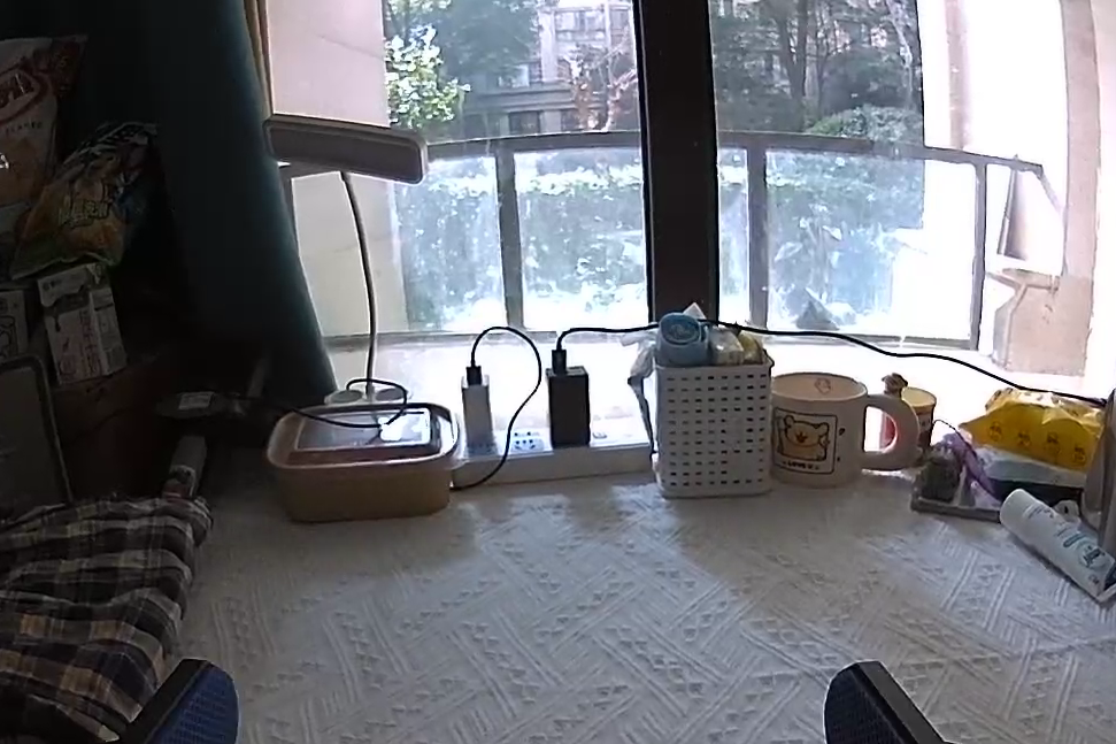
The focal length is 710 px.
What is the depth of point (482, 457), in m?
0.65
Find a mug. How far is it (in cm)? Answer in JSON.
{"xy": [815, 407], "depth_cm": 56.8}
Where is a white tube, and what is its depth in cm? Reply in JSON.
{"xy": [1064, 542], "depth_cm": 40.6}
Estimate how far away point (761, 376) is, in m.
0.55
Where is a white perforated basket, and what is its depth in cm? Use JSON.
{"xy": [713, 412], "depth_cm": 56.7}
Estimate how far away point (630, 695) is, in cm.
37.5
